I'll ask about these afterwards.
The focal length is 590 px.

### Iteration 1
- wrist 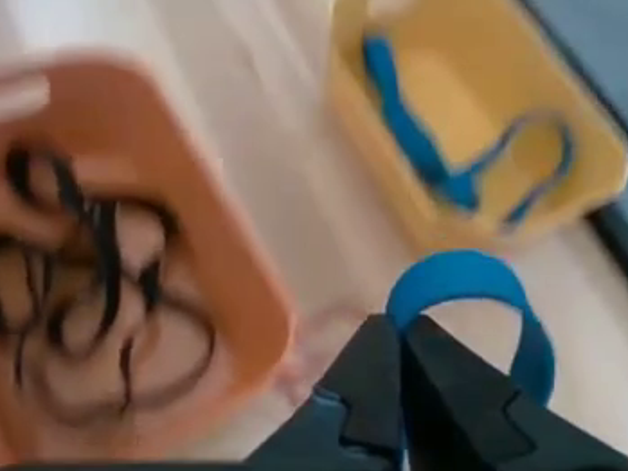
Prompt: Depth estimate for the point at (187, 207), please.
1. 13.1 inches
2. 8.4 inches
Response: 1.

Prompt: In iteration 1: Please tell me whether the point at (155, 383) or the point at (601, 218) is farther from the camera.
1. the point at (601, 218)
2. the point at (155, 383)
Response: 1.

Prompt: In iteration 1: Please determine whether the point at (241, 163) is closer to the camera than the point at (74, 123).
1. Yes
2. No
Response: 2.


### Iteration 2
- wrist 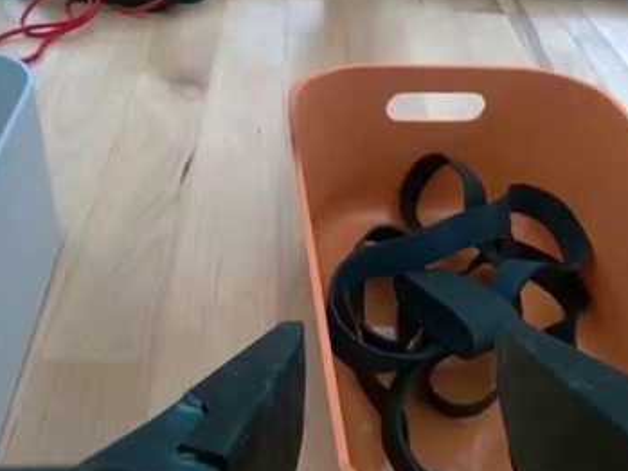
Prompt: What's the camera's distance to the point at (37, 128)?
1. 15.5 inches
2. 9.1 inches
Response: 2.

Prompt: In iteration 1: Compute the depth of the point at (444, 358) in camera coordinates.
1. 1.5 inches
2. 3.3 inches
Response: 2.

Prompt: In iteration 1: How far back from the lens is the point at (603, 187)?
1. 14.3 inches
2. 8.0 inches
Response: 1.

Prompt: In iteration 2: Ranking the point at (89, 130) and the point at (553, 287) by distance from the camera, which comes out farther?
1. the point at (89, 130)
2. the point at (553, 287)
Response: 1.

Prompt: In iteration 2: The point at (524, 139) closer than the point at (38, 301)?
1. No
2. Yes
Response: 1.

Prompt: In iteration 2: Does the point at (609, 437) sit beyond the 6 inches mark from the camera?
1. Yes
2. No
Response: 2.

